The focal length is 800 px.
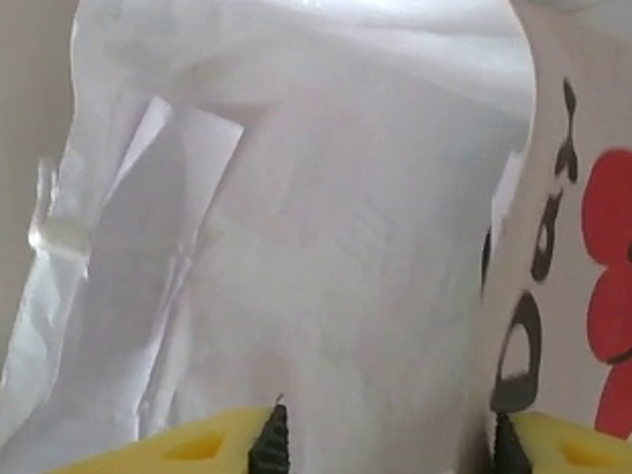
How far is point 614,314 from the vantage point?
12.0cm

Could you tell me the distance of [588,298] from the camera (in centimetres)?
11.4

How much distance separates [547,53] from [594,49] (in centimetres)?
1.1

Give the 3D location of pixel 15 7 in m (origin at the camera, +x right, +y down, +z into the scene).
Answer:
(-0.275, -0.211, 0.737)

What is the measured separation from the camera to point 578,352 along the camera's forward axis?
0.11 meters

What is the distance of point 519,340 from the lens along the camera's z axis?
101 mm

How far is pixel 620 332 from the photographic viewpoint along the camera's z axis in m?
0.12

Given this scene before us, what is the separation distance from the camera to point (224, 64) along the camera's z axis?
168mm

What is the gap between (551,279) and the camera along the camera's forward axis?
4.14 inches

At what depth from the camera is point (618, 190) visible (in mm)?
115

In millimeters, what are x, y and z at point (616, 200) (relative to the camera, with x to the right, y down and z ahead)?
(45, -5, 115)

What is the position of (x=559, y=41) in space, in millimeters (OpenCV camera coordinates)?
(33, -26, 104)

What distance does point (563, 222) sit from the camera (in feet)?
0.34
